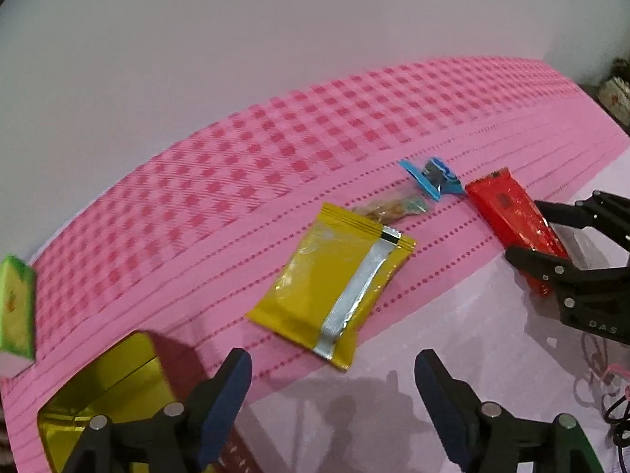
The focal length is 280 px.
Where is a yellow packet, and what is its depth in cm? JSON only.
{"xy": [346, 259], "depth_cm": 17.6}
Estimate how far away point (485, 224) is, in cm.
20.0
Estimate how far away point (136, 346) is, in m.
0.15
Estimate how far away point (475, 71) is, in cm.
29.7
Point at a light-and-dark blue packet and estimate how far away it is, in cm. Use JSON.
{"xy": [435, 180], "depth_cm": 19.8}
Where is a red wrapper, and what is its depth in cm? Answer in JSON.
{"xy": [499, 198], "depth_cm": 19.2}
